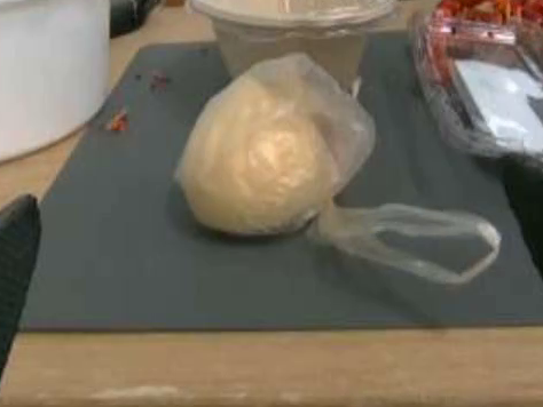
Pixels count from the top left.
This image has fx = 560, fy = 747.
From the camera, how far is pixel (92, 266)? 27.7 centimetres
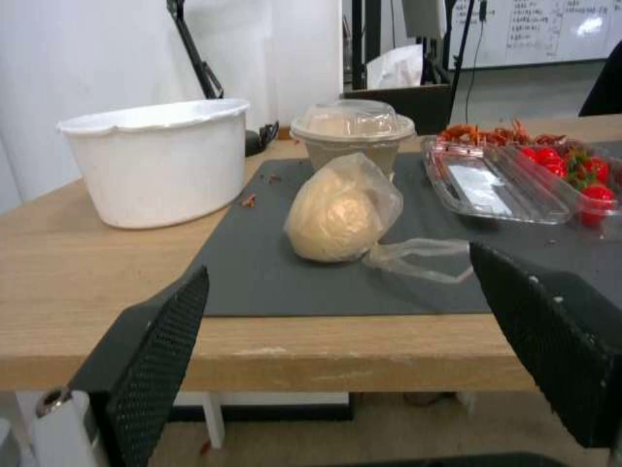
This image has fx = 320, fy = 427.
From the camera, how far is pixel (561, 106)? 259.7 centimetres
